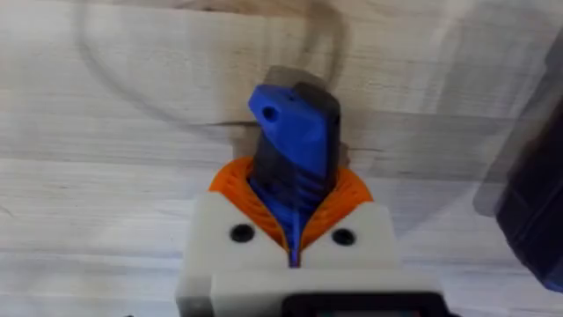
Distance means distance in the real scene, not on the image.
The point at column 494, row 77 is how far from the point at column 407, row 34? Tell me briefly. approx 57 mm
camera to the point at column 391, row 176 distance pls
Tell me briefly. It's roughly 209 mm from the lens.
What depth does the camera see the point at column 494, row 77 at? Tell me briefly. Roughly 174 mm.
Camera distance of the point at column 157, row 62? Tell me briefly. 168 mm, roughly.
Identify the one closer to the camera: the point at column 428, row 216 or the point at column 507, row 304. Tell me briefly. The point at column 428, row 216 is closest.
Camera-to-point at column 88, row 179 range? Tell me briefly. Somewhere near 208 mm.
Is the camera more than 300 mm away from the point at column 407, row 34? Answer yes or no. No
